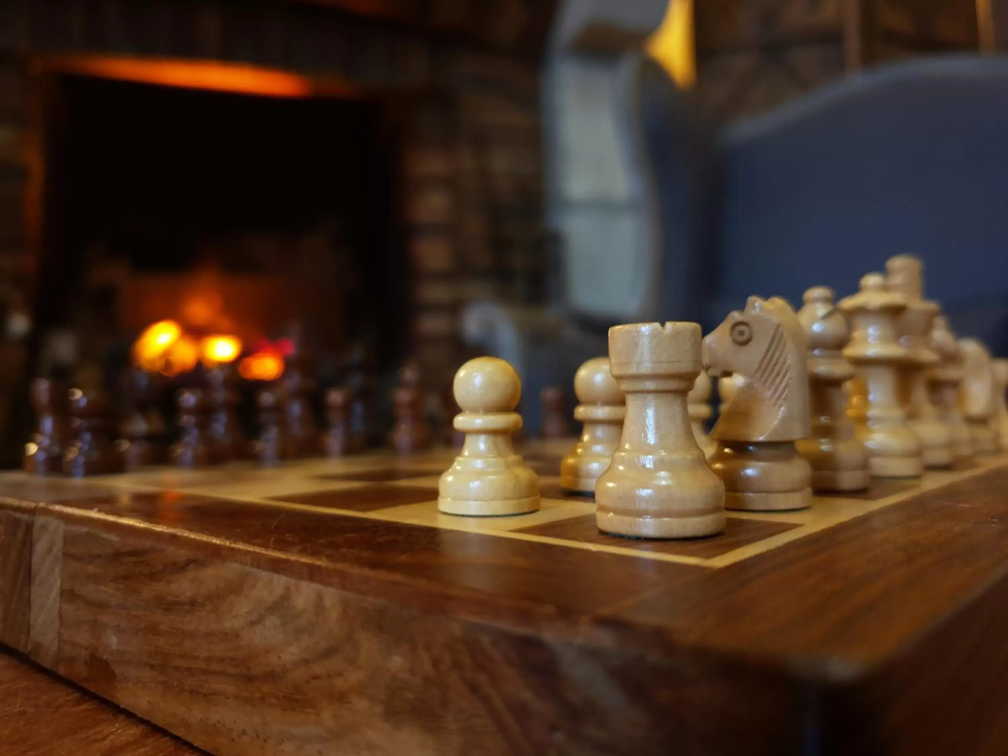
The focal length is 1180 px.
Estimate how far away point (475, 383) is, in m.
0.304
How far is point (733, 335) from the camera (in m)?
0.302
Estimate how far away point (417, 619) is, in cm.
23.9
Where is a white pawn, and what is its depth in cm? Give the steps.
Position in the image: (488, 446)
Edges: (486, 357), (488, 514)
Apparent size = √((488 - 486)² + (514 - 357)²) = 157 px
Actual size ≈ 4.0 cm
Distance from the camera = focal length × actual size / apparent size = 1180 × 4.0 / 157 = 30.1 cm
